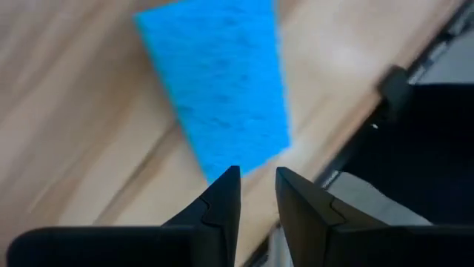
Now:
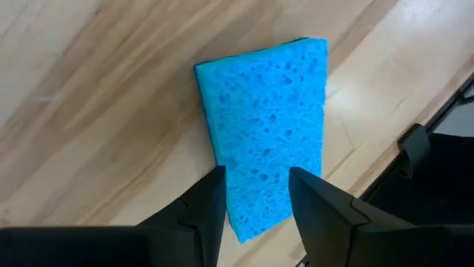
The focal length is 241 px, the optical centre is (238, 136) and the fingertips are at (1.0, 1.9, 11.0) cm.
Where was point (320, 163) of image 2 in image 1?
[289, 110]
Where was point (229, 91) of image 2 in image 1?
[174, 42]
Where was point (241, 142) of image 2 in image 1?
[195, 90]
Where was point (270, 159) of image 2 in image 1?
[231, 106]
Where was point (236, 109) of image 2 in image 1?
[184, 58]
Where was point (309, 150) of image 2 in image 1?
[272, 96]
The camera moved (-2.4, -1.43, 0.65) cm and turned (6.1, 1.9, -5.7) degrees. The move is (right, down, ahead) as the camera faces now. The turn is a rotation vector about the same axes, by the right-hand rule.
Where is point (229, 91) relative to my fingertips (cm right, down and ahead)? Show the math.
In image 1: (174, 42)
Lens distortion: small
Corrected for the turn = (174, 42) rotated by (-6.1, -1.9, 5.7) degrees = (176, 64)
Disparity in x = 176 - 229 = -53 px
Pixels from centre = 176 - 238 = -62 px
Depth = (focal length · move right - pixels from centre · move ahead) / disparity = (241 · (-2.4) - (-62) · 0.65) / (-53) = (-578.4 - (-40.3)) / (-53) = -538.1 / (-53) = 10.2 cm
Right of the camera = (x - centre x) · depth / focal length = (229 - 238) · 10.2 / 241 = -0.4 cm
Down from the camera = (y - centre y) · depth / focal length = (91 - 136) · 10.2 / 241 = -1.9 cm
Offset = (right, down, depth) - fingertips = (-0.4, -1.9, 10.2) - (1.0, 1.9, 11.0) = (-1.4, -3.8, -0.8) cm
Between the fingers? no
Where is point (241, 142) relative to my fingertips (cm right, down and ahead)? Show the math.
In image 1: (195, 90)
Lens distortion: small
Corrected for the turn = (195, 90) rotated by (-6.1, -1.9, 5.7) degrees = (191, 112)
Disparity in x = 191 - 241 = -50 px
Pixels from centre = 191 - 238 = -47 px
Depth = (focal length · move right - pixels from centre · move ahead) / disparity = (241 · (-2.4) - (-47) · 0.65) / (-50) = (-578.4 - (-30.55)) / (-50) = -547.85 / (-50) = 11.0 cm
Right of the camera = (x - centre x) · depth / focal length = (241 - 238) · 11.0 / 241 = 0.1 cm
Down from the camera = (y - centre y) · depth / focal length = (142 - 136) · 11.0 / 241 = 0.3 cm
Offset = (right, down, depth) - fingertips = (0.1, 0.3, 11.0) - (1.0, 1.9, 11.0) = (-0.9, -1.6, 0.0) cm
Between the fingers? maybe
